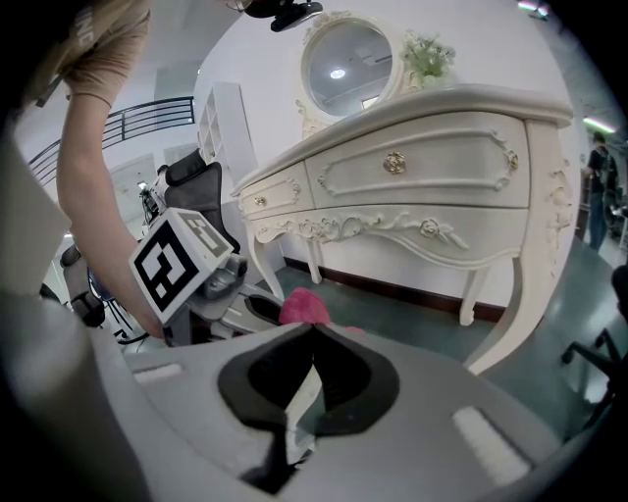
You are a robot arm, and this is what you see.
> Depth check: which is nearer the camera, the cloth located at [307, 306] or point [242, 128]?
cloth located at [307, 306]
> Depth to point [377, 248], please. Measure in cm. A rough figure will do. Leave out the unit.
77
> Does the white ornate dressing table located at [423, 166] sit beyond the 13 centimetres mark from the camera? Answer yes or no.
Yes.
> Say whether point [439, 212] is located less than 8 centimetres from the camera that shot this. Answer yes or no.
No.
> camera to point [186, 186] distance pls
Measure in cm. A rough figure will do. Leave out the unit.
77
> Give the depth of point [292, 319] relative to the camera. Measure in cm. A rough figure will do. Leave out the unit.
15
